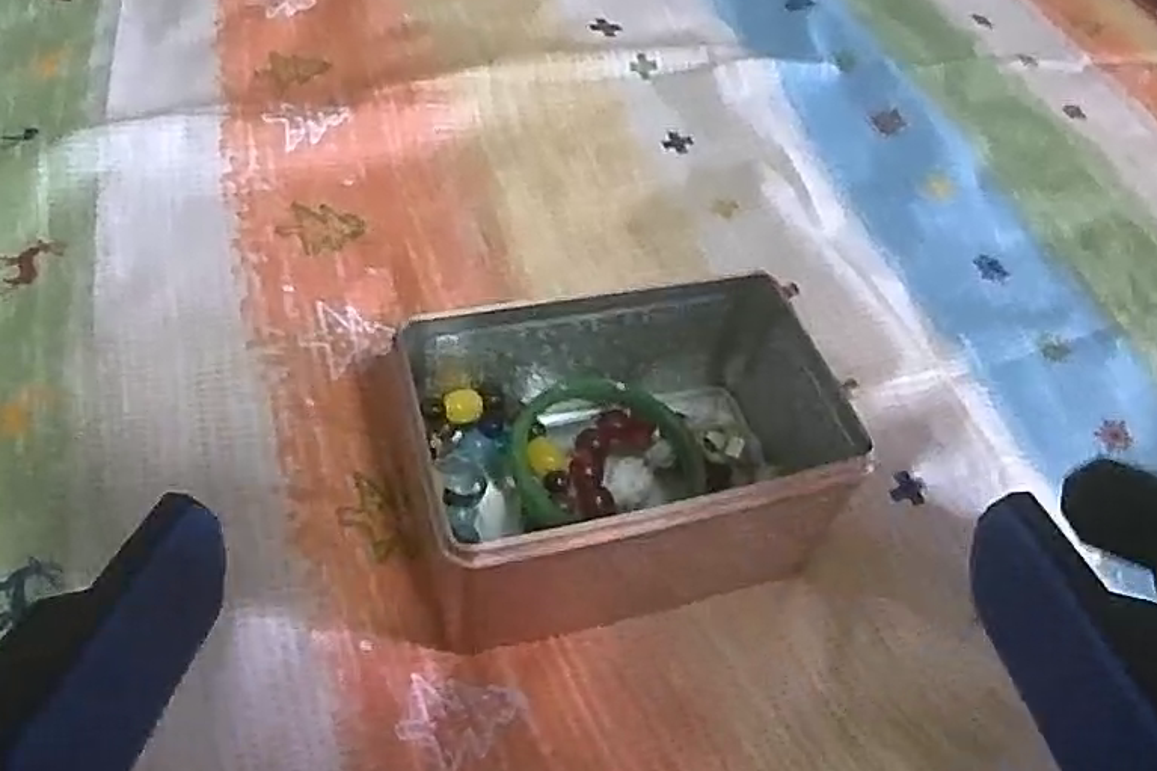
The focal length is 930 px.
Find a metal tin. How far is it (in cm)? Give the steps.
Location: (700, 346)
Edges: (595, 298), (666, 608)
Size in the image = sqrt((666 - 595)^2 + (608 - 298)^2) = 318 px
Physical size ≈ 11.2 cm
Distance = focal length * physical size / size in the image = 930 * 11.2 / 318 = 32.8 cm
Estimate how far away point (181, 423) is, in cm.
31.8
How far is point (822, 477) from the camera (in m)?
0.280
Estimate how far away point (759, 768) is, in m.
0.255
